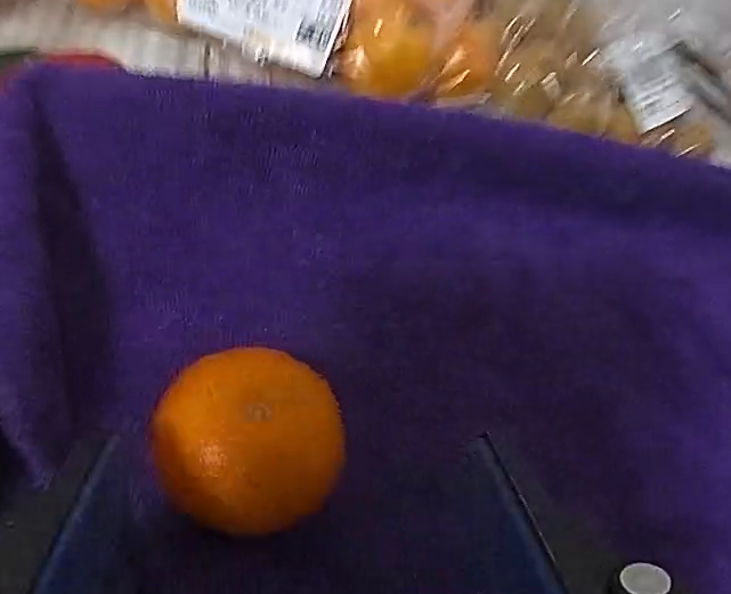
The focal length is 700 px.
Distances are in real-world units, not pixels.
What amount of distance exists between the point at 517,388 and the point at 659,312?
0.228ft

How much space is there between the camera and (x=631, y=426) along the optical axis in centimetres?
19.7

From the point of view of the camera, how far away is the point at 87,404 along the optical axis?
0.483ft

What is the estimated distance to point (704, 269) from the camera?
239 millimetres

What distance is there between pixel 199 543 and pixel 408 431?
2.35 inches

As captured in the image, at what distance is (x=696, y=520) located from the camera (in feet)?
0.610

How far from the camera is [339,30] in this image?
22.6cm

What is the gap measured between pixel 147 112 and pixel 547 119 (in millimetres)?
146

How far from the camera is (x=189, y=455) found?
0.131 meters

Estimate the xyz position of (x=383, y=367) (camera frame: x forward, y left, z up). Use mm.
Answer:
(183, -5, -18)

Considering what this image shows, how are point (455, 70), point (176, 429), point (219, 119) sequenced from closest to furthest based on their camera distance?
point (176, 429) < point (219, 119) < point (455, 70)

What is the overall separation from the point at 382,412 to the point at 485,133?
0.287ft

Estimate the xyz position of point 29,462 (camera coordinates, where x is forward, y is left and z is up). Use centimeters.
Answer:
(12.0, 6.3, -3.2)

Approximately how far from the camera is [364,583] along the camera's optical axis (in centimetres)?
15.1

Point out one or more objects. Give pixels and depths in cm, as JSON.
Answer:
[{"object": "soft purple towel", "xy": [424, 273], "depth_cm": 20.3}]

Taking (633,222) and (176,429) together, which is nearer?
(176,429)

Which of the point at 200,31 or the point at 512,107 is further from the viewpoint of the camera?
the point at 512,107

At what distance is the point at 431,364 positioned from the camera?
18.8 cm
